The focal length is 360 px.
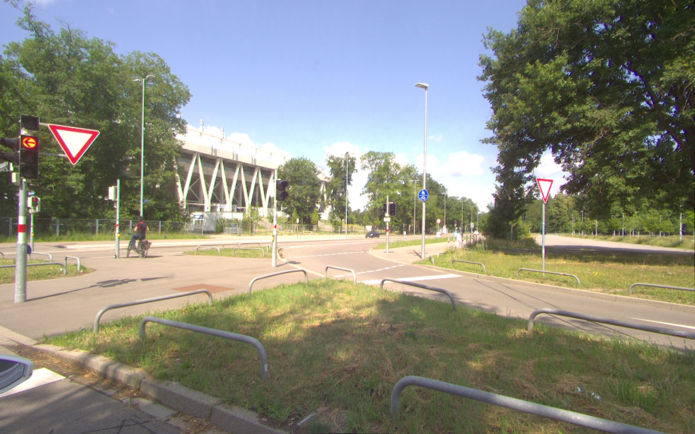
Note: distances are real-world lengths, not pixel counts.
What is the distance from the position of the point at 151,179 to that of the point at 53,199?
9.77m

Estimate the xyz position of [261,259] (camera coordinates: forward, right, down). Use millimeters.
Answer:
(16031, -3889, 1562)

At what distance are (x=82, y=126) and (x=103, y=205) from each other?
4544cm

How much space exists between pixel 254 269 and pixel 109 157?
131 feet

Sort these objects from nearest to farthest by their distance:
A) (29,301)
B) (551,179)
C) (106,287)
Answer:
(29,301) → (106,287) → (551,179)

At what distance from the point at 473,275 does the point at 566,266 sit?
598 cm

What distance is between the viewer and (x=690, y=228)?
1577 inches

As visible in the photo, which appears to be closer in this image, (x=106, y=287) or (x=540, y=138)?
(x=106, y=287)

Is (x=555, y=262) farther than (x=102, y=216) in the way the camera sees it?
No

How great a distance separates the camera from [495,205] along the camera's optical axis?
32.9m

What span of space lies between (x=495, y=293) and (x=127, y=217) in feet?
148

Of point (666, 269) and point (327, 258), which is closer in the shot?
point (666, 269)

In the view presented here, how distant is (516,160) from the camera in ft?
60.9

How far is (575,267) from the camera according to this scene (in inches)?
557

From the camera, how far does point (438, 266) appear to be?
14257mm

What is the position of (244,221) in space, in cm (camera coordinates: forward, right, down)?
(6619, -1926, -44)

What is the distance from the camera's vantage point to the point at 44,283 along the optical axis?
346 inches

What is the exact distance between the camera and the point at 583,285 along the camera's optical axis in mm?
9569

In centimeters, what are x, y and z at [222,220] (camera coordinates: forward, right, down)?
(6220, -2195, -63)

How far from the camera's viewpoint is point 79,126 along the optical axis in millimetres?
7598

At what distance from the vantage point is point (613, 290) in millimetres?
9017

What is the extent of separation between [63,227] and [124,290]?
36.9 meters

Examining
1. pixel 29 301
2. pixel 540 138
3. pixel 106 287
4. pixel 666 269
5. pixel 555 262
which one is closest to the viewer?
pixel 29 301
